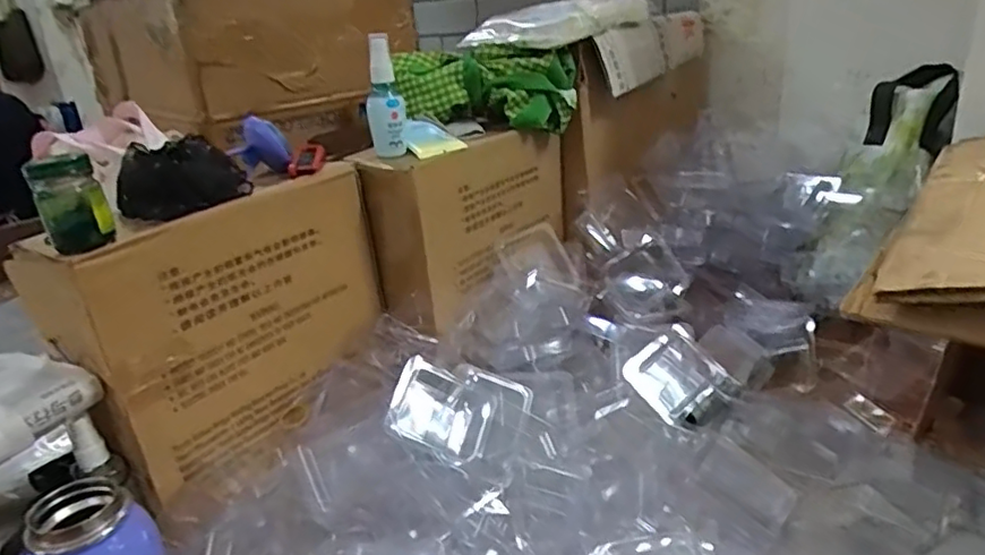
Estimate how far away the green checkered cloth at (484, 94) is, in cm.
78.1
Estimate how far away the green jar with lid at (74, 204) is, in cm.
47.8
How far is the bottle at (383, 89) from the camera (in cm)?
67.0
